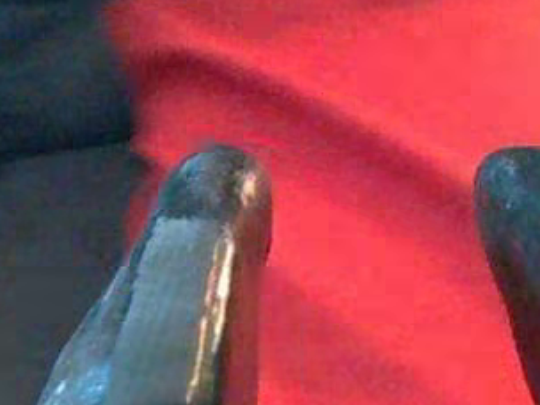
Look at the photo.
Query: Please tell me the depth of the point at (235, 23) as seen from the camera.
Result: Its depth is about 51.5 cm.
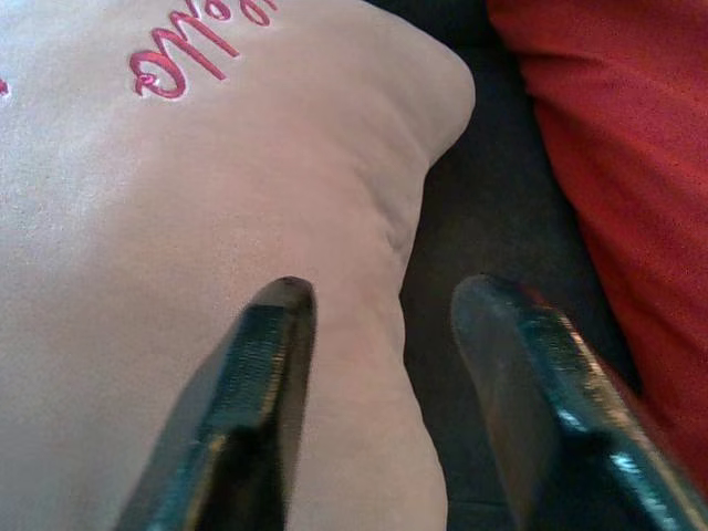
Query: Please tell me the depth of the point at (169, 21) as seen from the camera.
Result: Its depth is about 21.3 cm.
